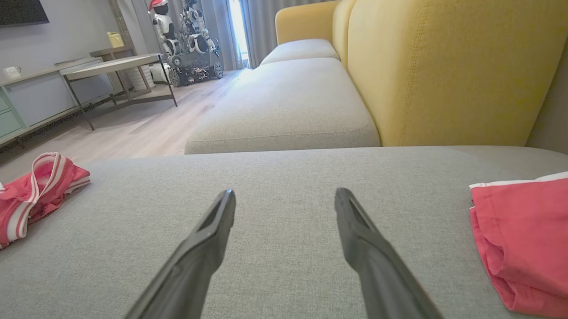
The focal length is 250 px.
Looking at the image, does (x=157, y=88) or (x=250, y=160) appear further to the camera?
(x=157, y=88)

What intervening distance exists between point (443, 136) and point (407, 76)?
158 millimetres

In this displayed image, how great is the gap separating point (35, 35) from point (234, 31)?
2.200m

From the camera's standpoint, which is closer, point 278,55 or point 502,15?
point 502,15

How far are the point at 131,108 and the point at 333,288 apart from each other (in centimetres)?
286.6

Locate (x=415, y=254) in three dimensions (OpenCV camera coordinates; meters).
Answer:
(0.133, 0.096, 0.243)

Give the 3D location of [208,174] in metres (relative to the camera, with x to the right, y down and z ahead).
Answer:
(-0.133, 0.027, 0.431)

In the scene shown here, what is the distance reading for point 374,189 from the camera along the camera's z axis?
1.110ft

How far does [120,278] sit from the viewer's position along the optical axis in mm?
261

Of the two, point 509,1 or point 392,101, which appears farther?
point 392,101

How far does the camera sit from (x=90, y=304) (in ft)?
0.785

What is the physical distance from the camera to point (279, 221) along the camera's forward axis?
11.92 inches

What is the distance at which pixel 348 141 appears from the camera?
2.125ft

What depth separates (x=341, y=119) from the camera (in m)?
0.682

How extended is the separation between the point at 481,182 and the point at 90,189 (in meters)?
0.641

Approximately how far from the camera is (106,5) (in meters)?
3.021

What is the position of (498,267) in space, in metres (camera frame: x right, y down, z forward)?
(0.189, 0.095, 0.207)

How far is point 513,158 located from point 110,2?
3.964 m

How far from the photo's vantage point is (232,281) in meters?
0.241

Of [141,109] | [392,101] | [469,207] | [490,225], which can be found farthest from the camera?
[141,109]

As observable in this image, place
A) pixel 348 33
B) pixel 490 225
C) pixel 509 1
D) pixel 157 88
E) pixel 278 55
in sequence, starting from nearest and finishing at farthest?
1. pixel 490 225
2. pixel 509 1
3. pixel 348 33
4. pixel 278 55
5. pixel 157 88

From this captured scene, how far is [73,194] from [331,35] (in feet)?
8.866

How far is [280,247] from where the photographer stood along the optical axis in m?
0.267
